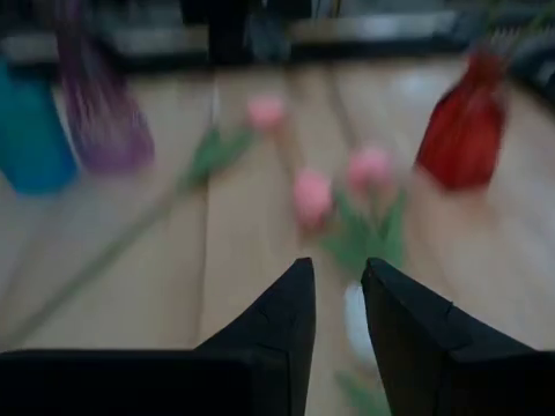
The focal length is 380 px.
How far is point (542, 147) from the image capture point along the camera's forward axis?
35.4cm

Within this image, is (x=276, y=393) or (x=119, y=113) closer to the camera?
(x=276, y=393)

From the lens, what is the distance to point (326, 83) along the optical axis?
1.591 feet

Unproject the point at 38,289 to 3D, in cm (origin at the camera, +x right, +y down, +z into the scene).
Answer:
(-16.4, 5.6, 27.0)

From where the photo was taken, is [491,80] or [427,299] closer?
[427,299]

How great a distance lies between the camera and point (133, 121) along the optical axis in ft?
1.161

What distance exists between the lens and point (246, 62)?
52.0cm

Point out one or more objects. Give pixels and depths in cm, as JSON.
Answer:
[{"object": "white tulip", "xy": [356, 324], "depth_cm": 23.2}]

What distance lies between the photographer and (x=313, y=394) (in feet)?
0.664

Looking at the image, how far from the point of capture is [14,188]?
0.352 metres

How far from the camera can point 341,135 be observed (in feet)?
1.284

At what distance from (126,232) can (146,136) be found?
10.8 cm

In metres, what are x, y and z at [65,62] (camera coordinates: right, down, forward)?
(-0.171, -0.118, 0.317)

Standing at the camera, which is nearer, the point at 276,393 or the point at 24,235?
the point at 276,393

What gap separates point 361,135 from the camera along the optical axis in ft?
1.277

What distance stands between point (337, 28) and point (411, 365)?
61.8cm

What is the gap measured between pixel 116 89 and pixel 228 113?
0.131 metres

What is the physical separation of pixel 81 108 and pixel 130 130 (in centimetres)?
4.1
